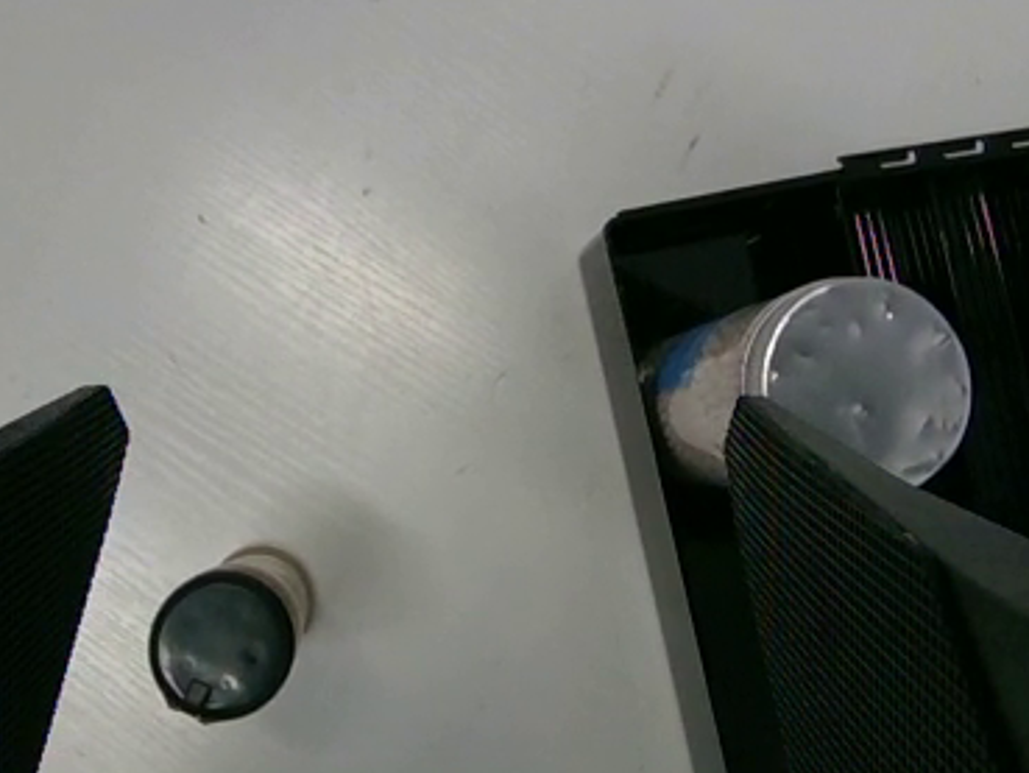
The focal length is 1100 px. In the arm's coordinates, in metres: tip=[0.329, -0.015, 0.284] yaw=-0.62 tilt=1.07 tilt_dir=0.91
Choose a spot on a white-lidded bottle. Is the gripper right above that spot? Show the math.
White-lidded bottle: pixel (843, 386)
Spot straight below the gripper: (394, 464)
Gap right in the image ≈ 0.112 m
Gap up in the image ≈ 0.017 m
Image right, in the arm's axes = (cos(yaw), sin(yaw)) = (cos(-0.62), sin(-0.62)) = (0.814, -0.581)
Image up, in the arm's axes = (-sin(yaw), cos(yaw)) = (0.581, 0.814)
Move = gap right · image right + gap up · image up = 0.112 · (0.814, -0.581) + 0.017 · (0.581, 0.814) = (0.101, -0.051) m
New position = tip + move = (0.329, -0.015) + (0.101, -0.051) = (0.430, -0.066) m
Distance to move = √(0.101² + (-0.051)²) = 0.113 m
Lined up (within 0.02 m)? 0.113 ≥ 0.02, so no
